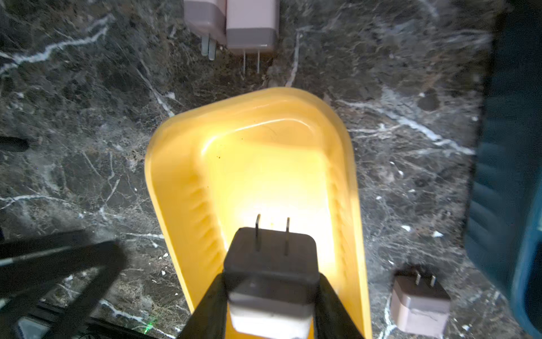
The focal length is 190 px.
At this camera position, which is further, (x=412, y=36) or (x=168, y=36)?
(x=168, y=36)

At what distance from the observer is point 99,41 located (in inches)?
8.24

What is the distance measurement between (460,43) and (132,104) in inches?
12.48

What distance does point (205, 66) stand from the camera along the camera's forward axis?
0.633 feet

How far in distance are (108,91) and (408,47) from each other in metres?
0.310

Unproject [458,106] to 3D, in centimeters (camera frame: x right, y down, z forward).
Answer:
(15.9, -5.1, 15.9)

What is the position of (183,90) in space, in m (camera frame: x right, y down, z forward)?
(-0.092, -0.081, 0.204)

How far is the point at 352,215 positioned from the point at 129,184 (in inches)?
10.59

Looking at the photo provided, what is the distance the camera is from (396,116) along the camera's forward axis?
169 millimetres

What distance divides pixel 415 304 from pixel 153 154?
0.270 m

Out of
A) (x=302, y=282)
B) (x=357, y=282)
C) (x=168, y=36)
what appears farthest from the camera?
(x=168, y=36)

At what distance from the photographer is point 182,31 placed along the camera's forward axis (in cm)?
18.9

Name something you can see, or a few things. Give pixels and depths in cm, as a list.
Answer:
- pinkish-beige cube-shaped plug [271, 258]: 7.9 cm

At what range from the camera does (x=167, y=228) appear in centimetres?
17.0

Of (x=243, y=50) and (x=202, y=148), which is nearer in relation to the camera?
(x=243, y=50)

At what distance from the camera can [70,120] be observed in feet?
0.799

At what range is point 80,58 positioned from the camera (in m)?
0.219

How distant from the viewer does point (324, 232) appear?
208mm
